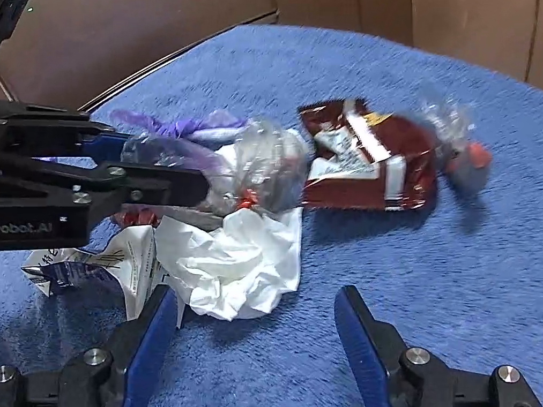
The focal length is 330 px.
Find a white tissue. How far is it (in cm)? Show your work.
Position in the image: (235, 271)
Opposite edges: (167, 272), (299, 258)
Size in pixels = sqrt((299 - 167)**2 + (272 - 258)**2) = 133 px
True size ~ 6.6 cm
Distance = focal length * true size / size in pixels = 330 * 6.6 / 133 = 16.4 cm
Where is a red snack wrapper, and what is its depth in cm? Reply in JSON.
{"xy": [372, 143], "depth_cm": 20.7}
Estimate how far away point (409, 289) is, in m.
0.158
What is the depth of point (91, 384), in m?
0.061
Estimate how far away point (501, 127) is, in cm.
21.4
